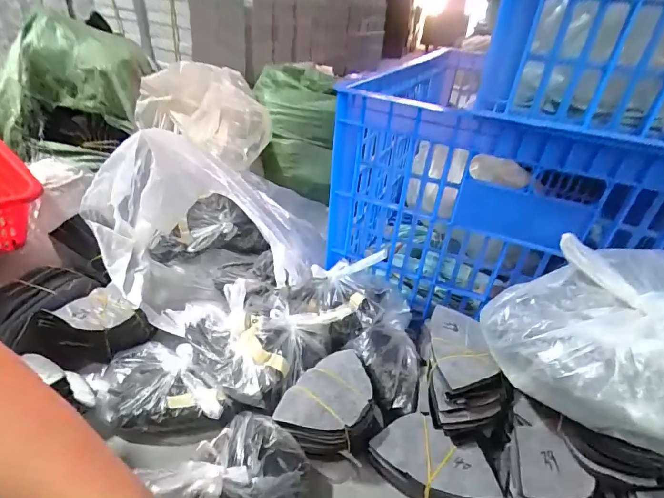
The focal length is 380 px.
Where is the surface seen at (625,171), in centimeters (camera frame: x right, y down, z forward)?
(35.2, -9.3, 46.0)

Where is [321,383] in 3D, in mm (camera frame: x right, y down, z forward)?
(-15, 193, 551)

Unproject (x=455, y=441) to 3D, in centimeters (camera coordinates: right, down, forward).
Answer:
(17.0, 26.5, 52.9)

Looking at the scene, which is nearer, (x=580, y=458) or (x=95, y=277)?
(x=580, y=458)

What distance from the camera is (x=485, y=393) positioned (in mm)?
540

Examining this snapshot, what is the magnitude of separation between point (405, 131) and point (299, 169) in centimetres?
48.1

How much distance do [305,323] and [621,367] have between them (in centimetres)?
41.9

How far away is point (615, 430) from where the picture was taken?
425mm

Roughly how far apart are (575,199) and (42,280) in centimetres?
84.8

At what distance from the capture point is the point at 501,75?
436 millimetres

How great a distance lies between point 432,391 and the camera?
560mm

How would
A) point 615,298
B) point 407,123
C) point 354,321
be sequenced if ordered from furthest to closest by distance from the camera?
point 354,321 → point 407,123 → point 615,298

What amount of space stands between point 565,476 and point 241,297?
499mm

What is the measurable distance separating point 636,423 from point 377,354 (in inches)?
12.61

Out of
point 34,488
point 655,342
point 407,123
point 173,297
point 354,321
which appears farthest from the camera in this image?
point 173,297

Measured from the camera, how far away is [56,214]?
0.826 metres

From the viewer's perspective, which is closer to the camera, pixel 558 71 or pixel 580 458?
pixel 558 71

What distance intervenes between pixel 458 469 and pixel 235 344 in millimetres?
371

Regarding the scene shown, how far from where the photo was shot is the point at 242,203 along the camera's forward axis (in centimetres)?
67.1

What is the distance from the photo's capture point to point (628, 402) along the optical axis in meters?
0.392

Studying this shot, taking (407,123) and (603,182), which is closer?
(603,182)

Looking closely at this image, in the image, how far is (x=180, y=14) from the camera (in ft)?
5.387

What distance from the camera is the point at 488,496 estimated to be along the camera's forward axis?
0.480 metres
